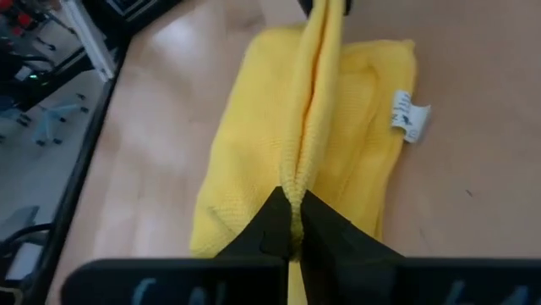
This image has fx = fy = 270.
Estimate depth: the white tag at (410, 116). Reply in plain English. From the lens, the white tag at (410, 116) is about 13.3 cm away.
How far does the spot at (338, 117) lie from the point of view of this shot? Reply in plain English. The photo places the spot at (338, 117) at a depth of 14.1 cm.
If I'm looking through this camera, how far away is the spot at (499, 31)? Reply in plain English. Along the camera's viewing axis, the spot at (499, 31) is 14.2 cm out.
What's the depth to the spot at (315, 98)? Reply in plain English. Measured from the camera, the spot at (315, 98) is 12.1 cm away.
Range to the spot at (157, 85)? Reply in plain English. The distance between the lens and the spot at (157, 85) is 31.4 cm.
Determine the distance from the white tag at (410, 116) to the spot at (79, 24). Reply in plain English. Between the white tag at (410, 116) and the spot at (79, 24), the distance is 46.1 cm.
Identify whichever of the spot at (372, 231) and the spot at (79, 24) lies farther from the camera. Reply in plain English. In terms of distance to the camera, between the spot at (372, 231) and the spot at (79, 24) the larger belongs to the spot at (79, 24).
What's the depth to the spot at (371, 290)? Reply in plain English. The photo places the spot at (371, 290) at a depth of 3.8 cm.
